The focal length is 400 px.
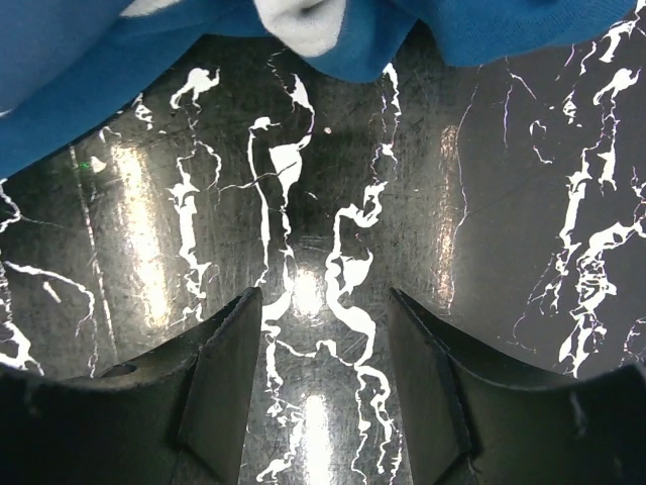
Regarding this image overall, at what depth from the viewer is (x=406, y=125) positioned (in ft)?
0.579

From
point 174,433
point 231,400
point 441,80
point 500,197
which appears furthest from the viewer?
point 500,197

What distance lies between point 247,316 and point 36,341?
13.4 cm

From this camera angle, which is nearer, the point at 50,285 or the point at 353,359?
the point at 50,285

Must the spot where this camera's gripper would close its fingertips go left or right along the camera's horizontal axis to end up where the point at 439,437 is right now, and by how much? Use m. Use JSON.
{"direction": "right", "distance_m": 0.025}

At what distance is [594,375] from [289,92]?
24.1cm

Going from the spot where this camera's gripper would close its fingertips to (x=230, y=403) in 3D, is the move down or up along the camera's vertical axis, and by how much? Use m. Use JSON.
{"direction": "down", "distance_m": 0.022}

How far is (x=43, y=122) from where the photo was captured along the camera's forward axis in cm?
14.7

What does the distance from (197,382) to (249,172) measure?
0.115 meters

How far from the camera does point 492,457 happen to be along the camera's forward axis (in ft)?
0.202

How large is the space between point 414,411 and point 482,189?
12.3 centimetres

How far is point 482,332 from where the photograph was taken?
21.8 centimetres

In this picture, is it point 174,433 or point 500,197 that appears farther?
point 500,197

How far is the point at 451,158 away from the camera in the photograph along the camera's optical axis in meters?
0.184

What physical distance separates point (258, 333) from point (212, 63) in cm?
10.9

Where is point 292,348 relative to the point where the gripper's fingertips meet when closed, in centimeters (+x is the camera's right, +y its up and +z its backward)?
(-1.6, -3.3, -5.7)

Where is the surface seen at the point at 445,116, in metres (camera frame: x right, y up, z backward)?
(0.053, 0.059, -0.177)

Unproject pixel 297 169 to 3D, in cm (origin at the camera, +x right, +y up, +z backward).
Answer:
(-1.3, 3.5, -17.7)

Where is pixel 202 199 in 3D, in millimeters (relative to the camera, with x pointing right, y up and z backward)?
(-56, 21, -176)

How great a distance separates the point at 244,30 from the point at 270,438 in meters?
0.206

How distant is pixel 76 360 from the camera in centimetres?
19.4

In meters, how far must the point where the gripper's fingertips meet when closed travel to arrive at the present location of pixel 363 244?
0.052

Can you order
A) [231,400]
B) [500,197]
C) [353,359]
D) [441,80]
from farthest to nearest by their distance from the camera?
[353,359] > [500,197] > [441,80] > [231,400]

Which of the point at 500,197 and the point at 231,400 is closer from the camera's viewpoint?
the point at 231,400

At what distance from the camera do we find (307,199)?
7.17 inches

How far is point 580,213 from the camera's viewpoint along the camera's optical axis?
0.202m

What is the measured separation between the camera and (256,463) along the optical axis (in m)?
0.229
